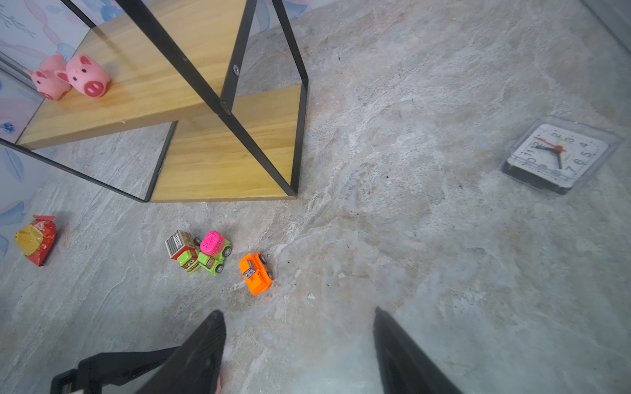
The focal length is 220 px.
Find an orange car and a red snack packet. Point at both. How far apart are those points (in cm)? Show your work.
Orange car: at (257, 276), depth ~ 26.5 cm
Red snack packet: at (36, 237), depth ~ 44.1 cm
Gap across the image ~ 47.5 cm
Depth gap = 44.1 - 26.5 = 17.6 cm
Total distance = sqrt(gap across the image**2 + depth gap**2) = sqrt(47.5**2 + 17.6**2) = 50.7 cm
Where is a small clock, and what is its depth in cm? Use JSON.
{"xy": [559, 152], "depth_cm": 20.8}
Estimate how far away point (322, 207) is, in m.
0.29
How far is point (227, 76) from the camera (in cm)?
17.1
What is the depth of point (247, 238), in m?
0.32
